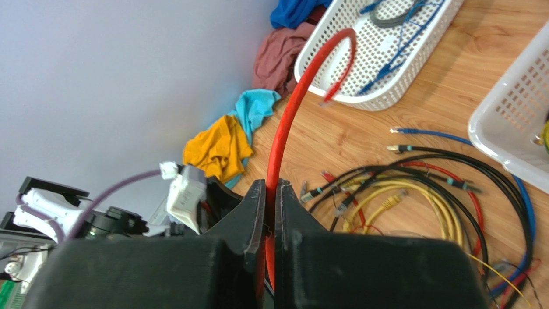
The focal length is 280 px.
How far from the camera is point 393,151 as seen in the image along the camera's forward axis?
49.8 centimetres

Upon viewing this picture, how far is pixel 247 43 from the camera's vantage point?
0.768m

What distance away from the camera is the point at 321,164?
579mm

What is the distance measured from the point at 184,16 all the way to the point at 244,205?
0.679m

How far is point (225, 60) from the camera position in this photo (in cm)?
75.8

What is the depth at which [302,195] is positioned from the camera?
1.873ft

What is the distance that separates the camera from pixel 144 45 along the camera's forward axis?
63.5 centimetres

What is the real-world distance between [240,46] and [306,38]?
0.614 ft

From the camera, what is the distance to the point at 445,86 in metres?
0.487

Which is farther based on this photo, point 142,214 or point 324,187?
point 142,214

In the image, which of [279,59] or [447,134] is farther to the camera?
[279,59]

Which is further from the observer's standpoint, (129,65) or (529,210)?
(129,65)

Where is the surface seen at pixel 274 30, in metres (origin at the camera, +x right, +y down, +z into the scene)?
(-0.001, -0.331, 0.750)

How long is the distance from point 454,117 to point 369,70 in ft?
0.648

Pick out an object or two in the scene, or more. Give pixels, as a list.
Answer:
- red cable [289, 114]

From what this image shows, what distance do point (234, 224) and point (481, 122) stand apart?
1.229 ft

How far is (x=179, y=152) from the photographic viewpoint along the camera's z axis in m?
0.813

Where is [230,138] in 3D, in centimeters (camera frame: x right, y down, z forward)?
(-11.2, -4.1, 71.0)
